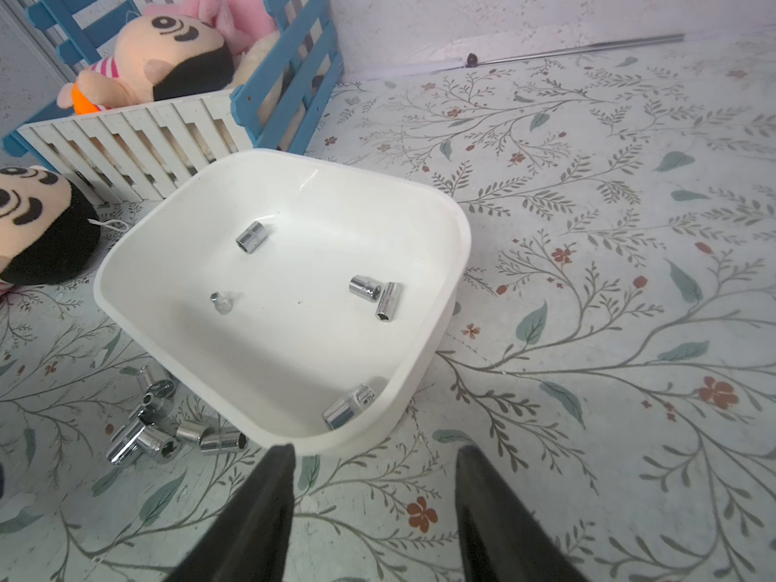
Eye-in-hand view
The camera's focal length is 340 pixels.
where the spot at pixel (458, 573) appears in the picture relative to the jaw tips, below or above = below
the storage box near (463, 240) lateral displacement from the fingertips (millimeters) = right: 48
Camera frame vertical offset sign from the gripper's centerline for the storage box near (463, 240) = up
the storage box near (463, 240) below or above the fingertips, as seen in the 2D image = above
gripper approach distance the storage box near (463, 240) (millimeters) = 110
